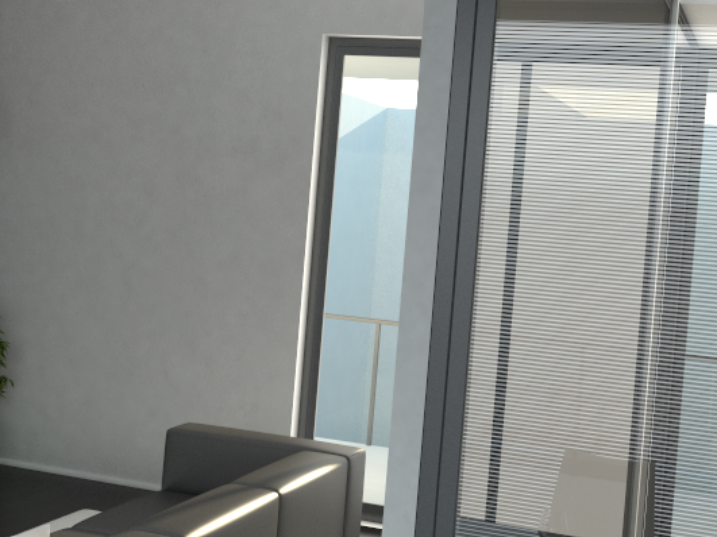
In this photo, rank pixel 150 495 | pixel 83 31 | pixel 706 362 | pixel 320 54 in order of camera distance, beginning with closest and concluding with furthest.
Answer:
pixel 706 362, pixel 150 495, pixel 320 54, pixel 83 31

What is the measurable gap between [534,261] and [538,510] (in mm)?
357

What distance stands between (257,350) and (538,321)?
5215 millimetres

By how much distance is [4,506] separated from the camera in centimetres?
648

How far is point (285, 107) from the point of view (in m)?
6.77

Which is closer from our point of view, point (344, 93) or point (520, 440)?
point (520, 440)

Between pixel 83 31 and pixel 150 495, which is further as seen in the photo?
pixel 83 31

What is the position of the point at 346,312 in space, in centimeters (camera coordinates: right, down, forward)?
(-7, 25, 678)

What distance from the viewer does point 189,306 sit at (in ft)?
22.9

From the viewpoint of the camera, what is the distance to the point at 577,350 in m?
1.70

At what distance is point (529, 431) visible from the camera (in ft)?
5.68

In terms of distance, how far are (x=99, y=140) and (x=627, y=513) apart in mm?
5924

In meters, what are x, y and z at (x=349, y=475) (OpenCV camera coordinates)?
(-0.04, 0.90, 5.29)

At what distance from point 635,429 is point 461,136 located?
1.59 ft

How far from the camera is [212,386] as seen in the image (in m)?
6.96

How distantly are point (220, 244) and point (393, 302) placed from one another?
1.07m

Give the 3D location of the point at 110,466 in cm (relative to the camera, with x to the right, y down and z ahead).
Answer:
(-148, 117, 720)

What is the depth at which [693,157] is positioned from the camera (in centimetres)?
164

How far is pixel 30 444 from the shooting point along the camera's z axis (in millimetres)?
7378

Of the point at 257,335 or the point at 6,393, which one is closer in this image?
the point at 257,335

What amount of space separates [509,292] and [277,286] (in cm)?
511

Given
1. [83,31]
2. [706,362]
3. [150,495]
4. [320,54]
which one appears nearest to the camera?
[706,362]

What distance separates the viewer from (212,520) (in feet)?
13.4
